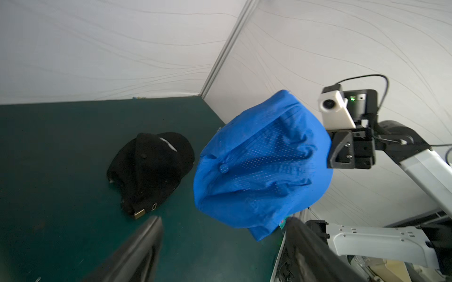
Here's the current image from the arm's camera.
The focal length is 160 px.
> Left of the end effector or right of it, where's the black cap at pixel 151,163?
The answer is left.
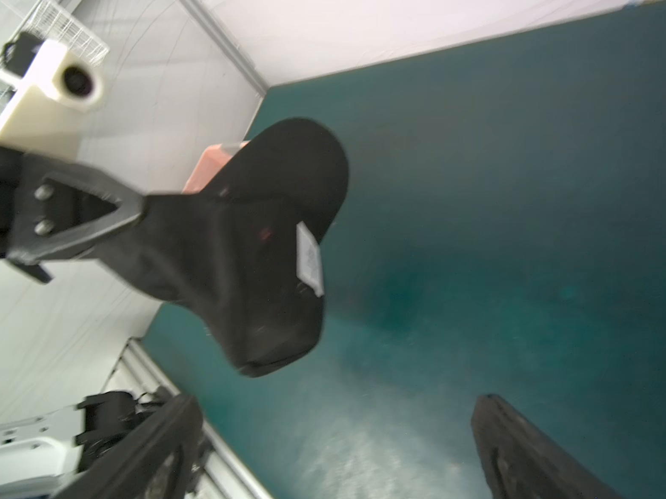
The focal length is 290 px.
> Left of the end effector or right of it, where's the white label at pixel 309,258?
The answer is left.
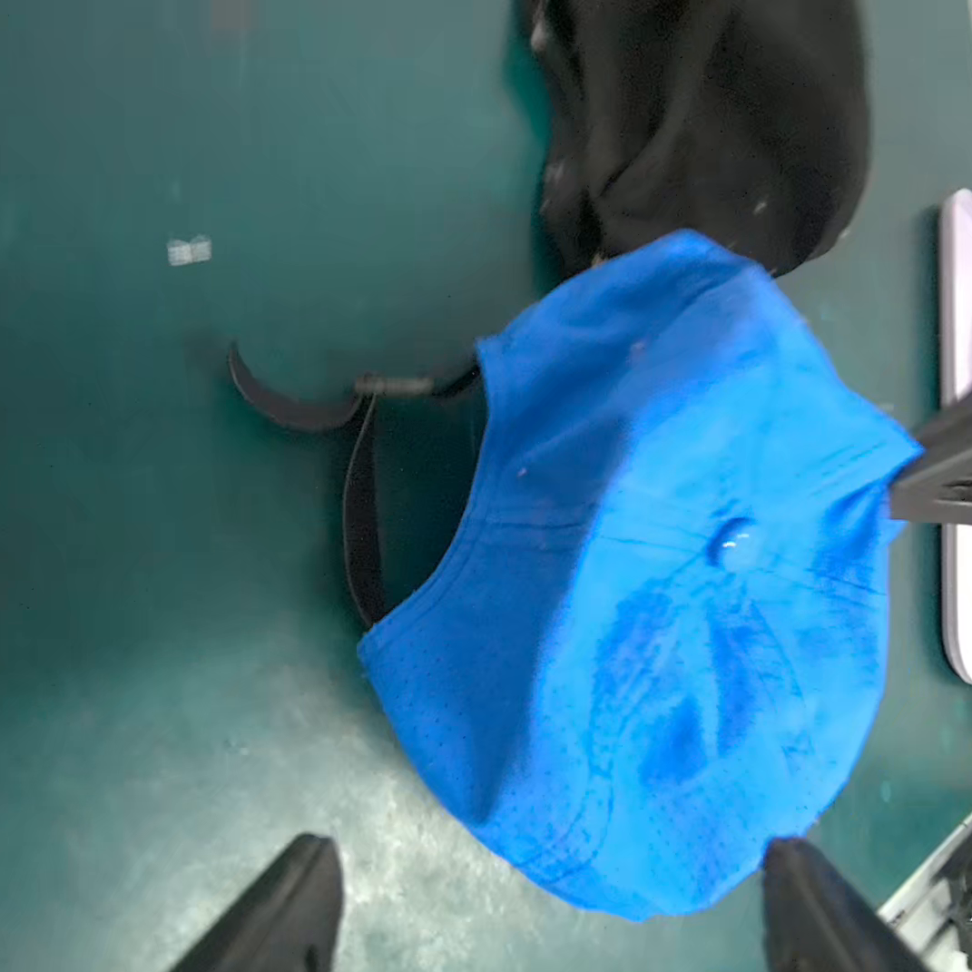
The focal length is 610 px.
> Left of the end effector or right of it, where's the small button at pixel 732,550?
The answer is right.
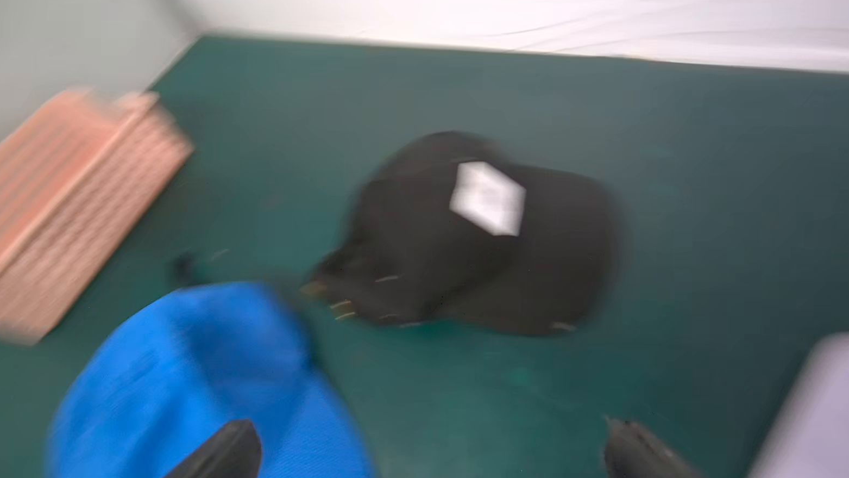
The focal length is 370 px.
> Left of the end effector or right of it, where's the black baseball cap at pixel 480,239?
The answer is right.
